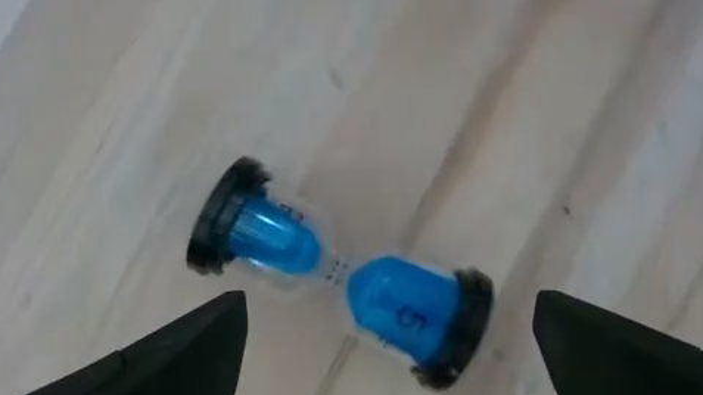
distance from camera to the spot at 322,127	199mm
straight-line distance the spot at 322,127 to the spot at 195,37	66mm
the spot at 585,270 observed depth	196mm
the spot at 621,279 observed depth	196mm
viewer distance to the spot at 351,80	202mm
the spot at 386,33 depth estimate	205mm
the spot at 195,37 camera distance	202mm
